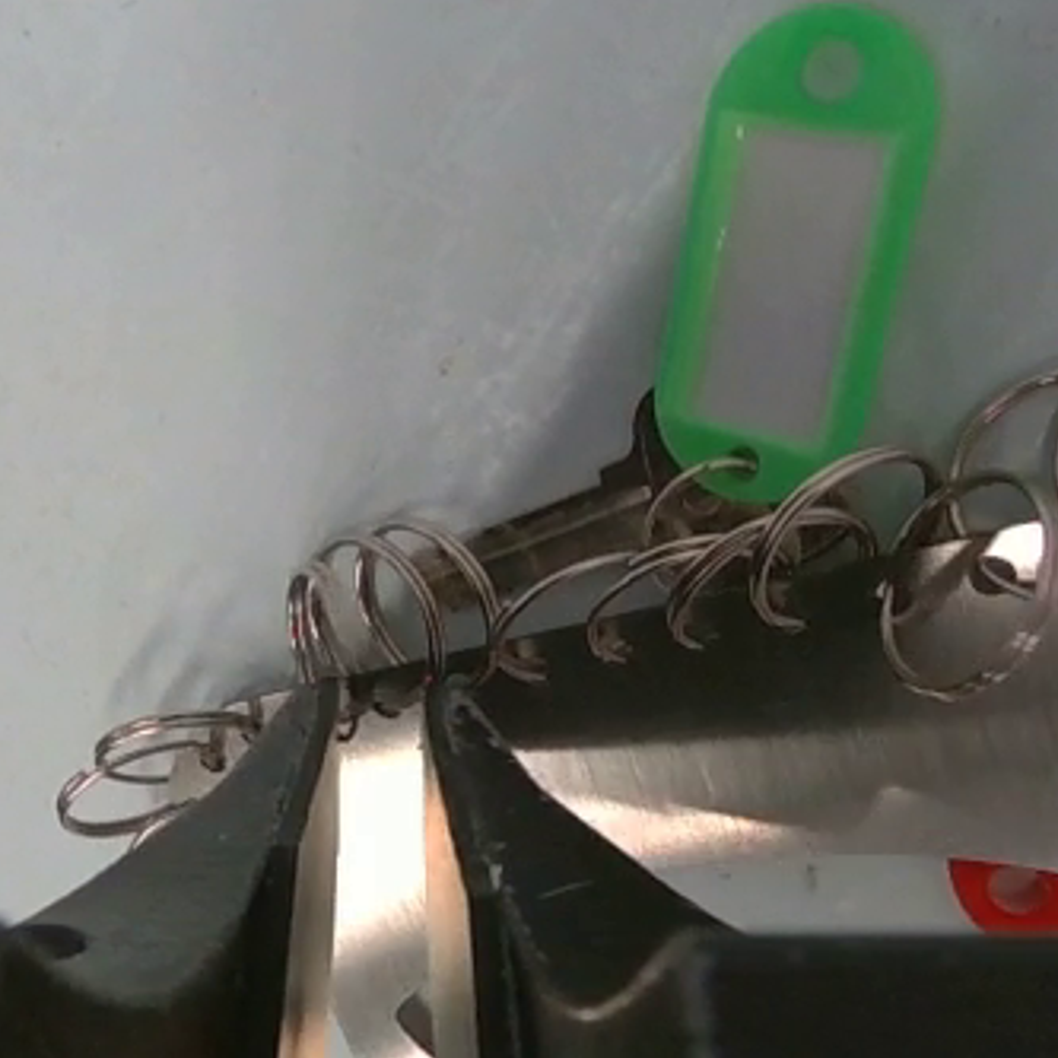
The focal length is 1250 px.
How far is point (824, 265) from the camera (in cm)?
12.8
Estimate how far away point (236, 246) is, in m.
0.150
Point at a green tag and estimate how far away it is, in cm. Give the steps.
Location: (824, 115)
Endpoints: (731, 493), (850, 9)
Size in the image = sqrt((850 - 731)^2 + (493 - 9)^2) = 498 px
Real size: about 5.0 cm
Distance from the camera = focal length * real size / size in the image = 1250 * 5.0 / 498 = 12.6 cm
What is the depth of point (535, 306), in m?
0.140
